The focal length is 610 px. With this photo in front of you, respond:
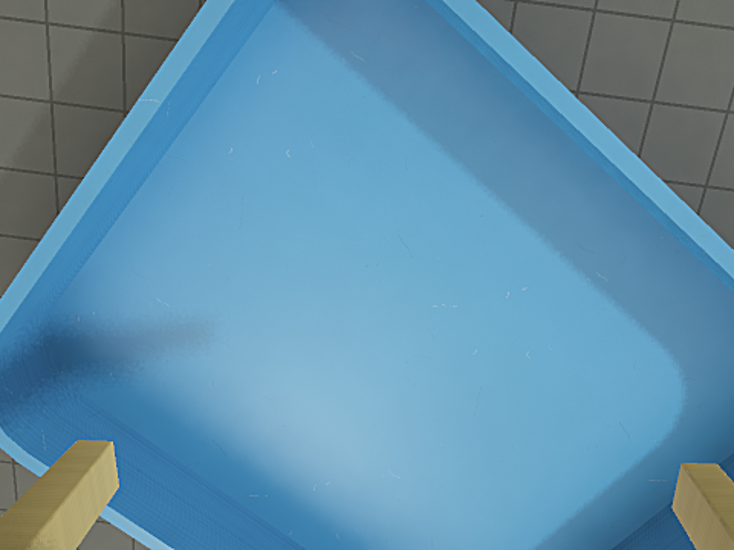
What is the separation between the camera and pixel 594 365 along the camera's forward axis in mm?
232

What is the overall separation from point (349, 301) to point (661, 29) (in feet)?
0.462

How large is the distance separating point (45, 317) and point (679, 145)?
0.238m

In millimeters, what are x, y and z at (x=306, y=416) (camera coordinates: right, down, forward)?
(-24, 57, 249)

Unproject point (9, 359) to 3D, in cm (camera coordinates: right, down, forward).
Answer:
(-12.5, 3.0, 22.2)

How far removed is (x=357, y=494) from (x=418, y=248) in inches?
4.38

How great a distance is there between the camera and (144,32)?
8.23 inches

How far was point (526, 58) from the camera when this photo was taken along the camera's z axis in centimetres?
16.3

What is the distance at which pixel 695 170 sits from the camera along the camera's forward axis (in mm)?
209

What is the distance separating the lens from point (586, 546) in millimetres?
260

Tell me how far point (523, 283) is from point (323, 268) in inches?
2.92

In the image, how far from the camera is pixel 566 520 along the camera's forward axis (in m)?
0.256

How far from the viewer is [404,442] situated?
9.83 inches

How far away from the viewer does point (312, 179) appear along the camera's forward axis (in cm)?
21.8
